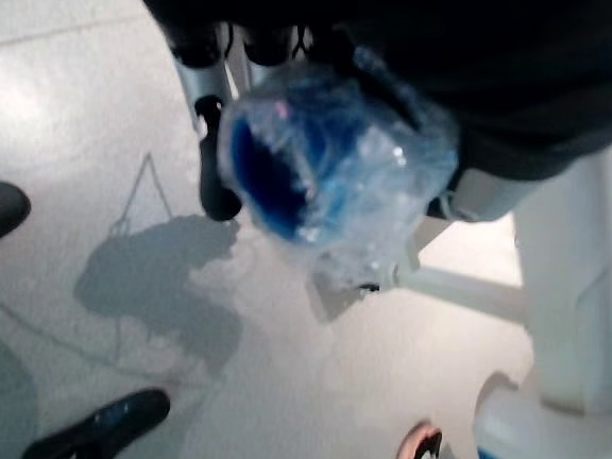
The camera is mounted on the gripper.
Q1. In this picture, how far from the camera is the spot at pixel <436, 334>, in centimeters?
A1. 85.7

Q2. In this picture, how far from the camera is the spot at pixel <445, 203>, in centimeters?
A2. 10.1

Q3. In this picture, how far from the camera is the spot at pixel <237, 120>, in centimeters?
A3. 8.2

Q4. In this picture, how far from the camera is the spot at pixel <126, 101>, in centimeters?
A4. 52.2

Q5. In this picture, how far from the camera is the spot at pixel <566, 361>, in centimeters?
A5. 27.8

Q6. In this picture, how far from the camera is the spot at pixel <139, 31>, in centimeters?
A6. 52.7

